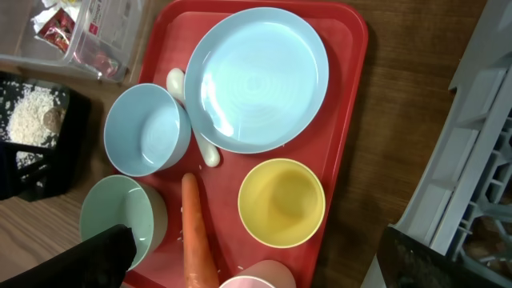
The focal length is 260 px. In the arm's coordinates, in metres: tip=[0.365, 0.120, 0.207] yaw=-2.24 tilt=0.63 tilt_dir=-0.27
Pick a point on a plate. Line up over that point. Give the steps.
Plate: pixel (256, 76)
Where the gripper would land: (303, 201)
Error right in the picture ≈ -0.058 m
Error up in the picture ≈ 0.154 m
Picture right, in the arm's axes = (cos(yaw), sin(yaw)) = (cos(-2.24), sin(-2.24)) = (-0.620, -0.784)
Picture up, in the arm's axes = (-sin(yaw), cos(yaw)) = (0.784, -0.620)
Move = error right × picture right + error up × picture up = -0.058 × (-0.620, -0.784) + 0.154 × (0.784, -0.620) = (0.157, -0.050) m
Goal = tip + move = (0.365, 0.120) + (0.157, -0.050) = (0.522, 0.070) m
Distance to move = √(0.157² + (-0.050)²) = 0.165 m
Already lined up (within 0.02 m)? 0.165 ≥ 0.02, so no
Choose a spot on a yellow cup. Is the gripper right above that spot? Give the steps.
Yellow cup: pixel (282, 202)
Where the gripper would land: (303, 201)
Error right in the picture ≈ -0.024 m
Error up in the picture ≈ -0.002 m
Picture right, in the arm's axes = (cos(yaw), sin(yaw)) = (cos(-2.24), sin(-2.24)) = (-0.620, -0.784)
Picture up, in the arm's axes = (-sin(yaw), cos(yaw)) = (0.784, -0.620)
Move = error right × picture right + error up × picture up = -0.024 × (-0.620, -0.784) + (-0.002) × (0.784, -0.620) = (0.013, 0.020) m
Goal = tip + move = (0.365, 0.120) + (0.013, 0.020) = (0.378, 0.140) m
Distance to move = √(0.013² + 0.020²) = 0.024 m
Lined up (within 0.02 m)? 0.024 ≥ 0.02, so no
